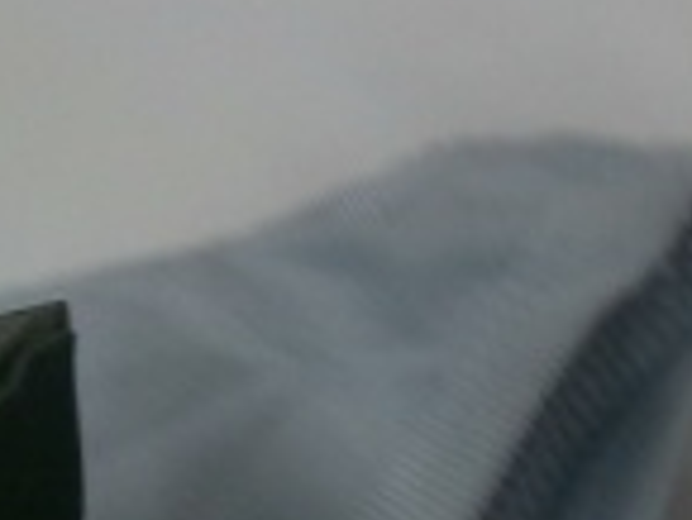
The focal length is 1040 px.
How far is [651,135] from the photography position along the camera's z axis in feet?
0.63

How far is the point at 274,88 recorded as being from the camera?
21.7 centimetres

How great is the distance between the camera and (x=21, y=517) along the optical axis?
84 mm

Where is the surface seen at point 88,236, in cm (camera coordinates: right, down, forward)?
(-5.0, -0.4, 20.5)

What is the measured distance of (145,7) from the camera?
239mm

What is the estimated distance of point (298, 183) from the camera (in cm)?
20.2

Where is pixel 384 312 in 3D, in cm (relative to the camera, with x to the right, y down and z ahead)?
(0.6, 0.8, 16.1)

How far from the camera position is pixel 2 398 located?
81 millimetres

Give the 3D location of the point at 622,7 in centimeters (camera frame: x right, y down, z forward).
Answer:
(5.7, -5.2, 21.2)

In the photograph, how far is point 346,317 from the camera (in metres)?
0.16

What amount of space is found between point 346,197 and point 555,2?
0.06 m

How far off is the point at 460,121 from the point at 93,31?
90 millimetres

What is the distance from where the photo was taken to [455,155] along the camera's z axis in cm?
18.6

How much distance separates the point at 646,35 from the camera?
0.21m
